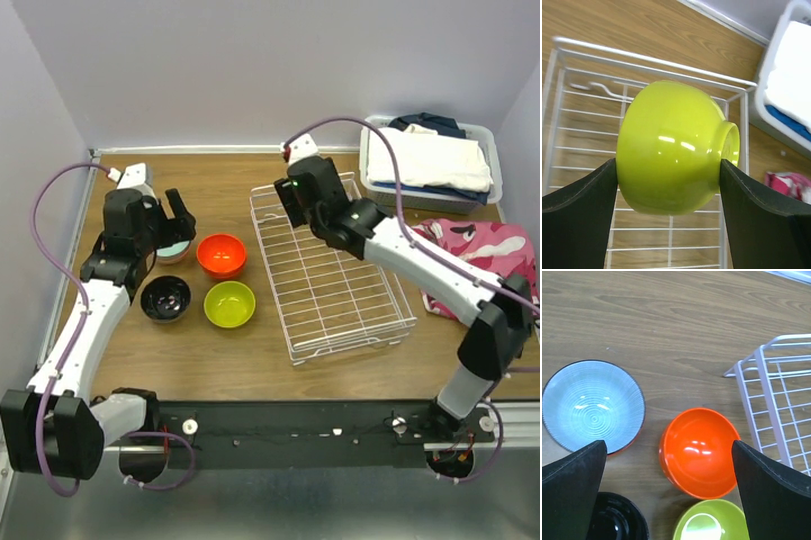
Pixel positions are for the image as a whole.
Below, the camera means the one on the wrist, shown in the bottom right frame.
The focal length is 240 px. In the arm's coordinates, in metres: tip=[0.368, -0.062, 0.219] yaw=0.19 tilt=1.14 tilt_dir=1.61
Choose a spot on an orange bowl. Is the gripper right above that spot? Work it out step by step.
Orange bowl: pixel (698, 452)
Spot straight below the gripper: (631, 462)
Offset right in the image: about 0.085 m
Offset up in the image: about 0.011 m
Image right, in the arm's axes = (cos(yaw), sin(yaw)) = (cos(0.19), sin(0.19)) = (0.982, 0.189)
Image up, in the arm's axes = (-sin(yaw), cos(yaw)) = (-0.189, 0.982)
Move = offset right * image right + offset up * image up = 0.085 * (0.982, 0.189) + 0.011 * (-0.189, 0.982) = (0.081, 0.027) m
Target = tip + move = (0.368, -0.062) + (0.081, 0.027) = (0.449, -0.035) m
Length of the move = sqrt(0.081^2 + 0.027^2) = 0.085 m
Lined up (within 0.02 m)? 0.085 >= 0.02, so no
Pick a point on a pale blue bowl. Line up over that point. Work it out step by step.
Pale blue bowl: pixel (593, 406)
Spot straight below the gripper: (631, 462)
Offset right in the image: about -0.057 m
Offset up in the image: about 0.066 m
Image right, in the arm's axes = (cos(yaw), sin(yaw)) = (cos(0.19), sin(0.19)) = (0.982, 0.189)
Image up, in the arm's axes = (-sin(yaw), cos(yaw)) = (-0.189, 0.982)
Move = offset right * image right + offset up * image up = -0.057 * (0.982, 0.189) + 0.066 * (-0.189, 0.982) = (-0.068, 0.054) m
Target = tip + move = (0.368, -0.062) + (-0.068, 0.054) = (0.300, -0.008) m
Length of the move = sqrt((-0.068)^2 + 0.054^2) = 0.087 m
Lined up before the move (within 0.02 m)? 0.087 >= 0.02, so no
